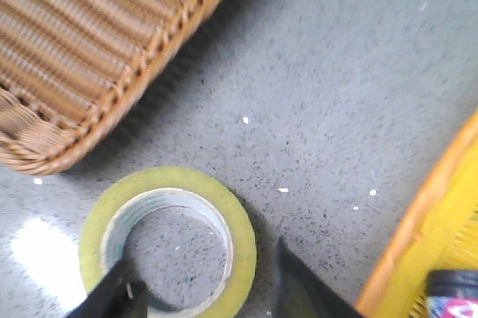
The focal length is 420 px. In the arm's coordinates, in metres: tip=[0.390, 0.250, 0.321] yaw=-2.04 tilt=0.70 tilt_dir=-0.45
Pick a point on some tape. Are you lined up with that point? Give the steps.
Tape: at (150, 190)
Going straight down, the gripper lands at: (212, 308)
Offset right in the picture ≈ -0.038 m
Offset up in the picture ≈ 0.072 m
Picture right, in the arm's axes = (cos(yaw), sin(yaw)) = (cos(-2.04), sin(-2.04)) = (-0.452, -0.892)
Picture up, in the arm's axes = (-sin(yaw), cos(yaw)) = (0.892, -0.452)
Move = offset right × picture right + offset up × picture up = -0.038 × (-0.452, -0.892) + 0.072 × (0.892, -0.452) = (0.081, 0.001) m
Target = tip + move = (0.390, 0.250) + (0.081, 0.001) = (0.471, 0.251) m
Distance to move = √(0.081² + 0.001²) = 0.081 m
Lined up (within 0.02 m)? 0.081 ≥ 0.02, so no
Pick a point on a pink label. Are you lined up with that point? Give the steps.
Pink label: at (454, 315)
Going straight down, the gripper lands at: (212, 308)
Offset right in the picture ≈ 0.138 m
Offset up in the picture ≈ -0.005 m
Picture right, in the arm's axes = (cos(yaw), sin(yaw)) = (cos(-2.04), sin(-2.04)) = (-0.452, -0.892)
Picture up, in the arm's axes = (-sin(yaw), cos(yaw)) = (0.892, -0.452)
Move = offset right × picture right + offset up × picture up = 0.138 × (-0.452, -0.892) + (-0.005) × (0.892, -0.452) = (-0.067, -0.121) m
Target = tip + move = (0.390, 0.250) + (-0.067, -0.121) = (0.323, 0.129) m
Distance to move = √((-0.067)² + (-0.121)²) = 0.138 m
Lined up (within 0.02 m)? 0.138 ≥ 0.02, so no
